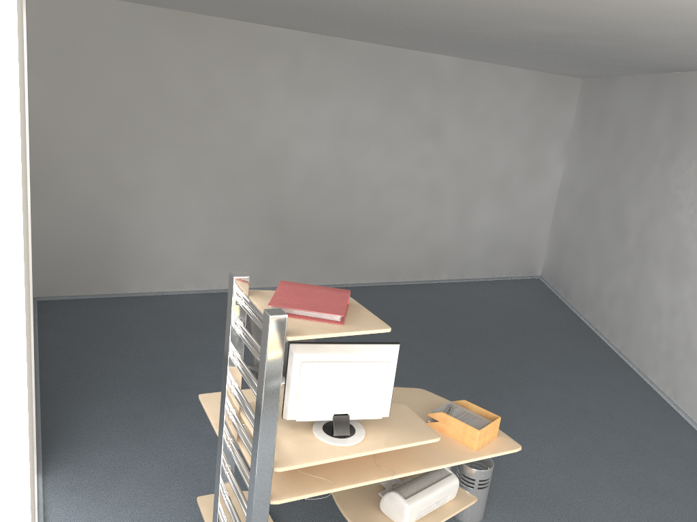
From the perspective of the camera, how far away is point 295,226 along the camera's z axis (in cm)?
726

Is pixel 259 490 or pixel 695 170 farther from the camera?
pixel 695 170

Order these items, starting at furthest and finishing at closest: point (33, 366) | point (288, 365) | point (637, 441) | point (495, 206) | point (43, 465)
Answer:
point (495, 206) > point (637, 441) > point (43, 465) > point (33, 366) > point (288, 365)

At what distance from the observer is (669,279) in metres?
5.84

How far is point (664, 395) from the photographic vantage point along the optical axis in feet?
18.6

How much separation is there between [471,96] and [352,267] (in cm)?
271

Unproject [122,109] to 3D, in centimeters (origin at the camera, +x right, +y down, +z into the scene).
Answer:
(-226, -152, 602)

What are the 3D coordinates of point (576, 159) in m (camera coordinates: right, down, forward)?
(3.21, -1.43, 8.47)

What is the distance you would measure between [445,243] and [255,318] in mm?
6136

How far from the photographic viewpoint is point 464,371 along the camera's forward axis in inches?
225

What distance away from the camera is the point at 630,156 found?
6.90 metres

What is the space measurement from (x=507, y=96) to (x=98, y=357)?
19.8 ft

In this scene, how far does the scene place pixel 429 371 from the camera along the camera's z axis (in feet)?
18.5

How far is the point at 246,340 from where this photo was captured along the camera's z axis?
261cm

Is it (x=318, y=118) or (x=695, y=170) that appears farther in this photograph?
(x=318, y=118)

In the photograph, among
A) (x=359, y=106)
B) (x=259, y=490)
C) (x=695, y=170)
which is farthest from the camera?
(x=359, y=106)

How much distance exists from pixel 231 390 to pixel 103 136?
4164mm

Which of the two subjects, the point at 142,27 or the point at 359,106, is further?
the point at 359,106

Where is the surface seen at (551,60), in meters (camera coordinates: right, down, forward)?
(2.17, -2.14, 6.43)

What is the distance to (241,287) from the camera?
2.68 m

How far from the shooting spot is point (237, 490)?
2758 mm

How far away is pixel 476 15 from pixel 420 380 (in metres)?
3.06

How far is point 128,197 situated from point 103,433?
295 centimetres
